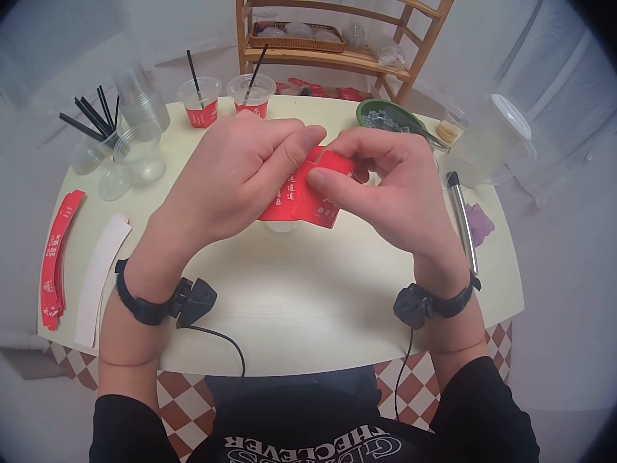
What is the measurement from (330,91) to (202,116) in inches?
32.38

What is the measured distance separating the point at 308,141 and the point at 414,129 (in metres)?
0.455

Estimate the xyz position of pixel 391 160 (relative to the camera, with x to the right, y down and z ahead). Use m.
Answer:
(0.062, -0.052, 0.163)

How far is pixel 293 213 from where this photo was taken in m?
0.188

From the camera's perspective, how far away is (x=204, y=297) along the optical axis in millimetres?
219

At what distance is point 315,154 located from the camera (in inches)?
6.86

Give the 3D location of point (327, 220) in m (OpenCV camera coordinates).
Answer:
(0.016, -0.009, 0.201)

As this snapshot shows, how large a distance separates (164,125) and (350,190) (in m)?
0.504

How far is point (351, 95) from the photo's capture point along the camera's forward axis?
1.013 m

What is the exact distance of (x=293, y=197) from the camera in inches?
7.22

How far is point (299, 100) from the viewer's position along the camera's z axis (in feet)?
1.692

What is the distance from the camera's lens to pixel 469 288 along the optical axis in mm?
214

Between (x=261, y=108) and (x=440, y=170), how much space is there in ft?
1.379

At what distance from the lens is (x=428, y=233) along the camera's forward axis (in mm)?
164

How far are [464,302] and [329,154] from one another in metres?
0.214

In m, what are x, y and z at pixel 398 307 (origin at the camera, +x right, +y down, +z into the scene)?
(0.096, 0.079, 0.229)

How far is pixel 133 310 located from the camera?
18.1cm
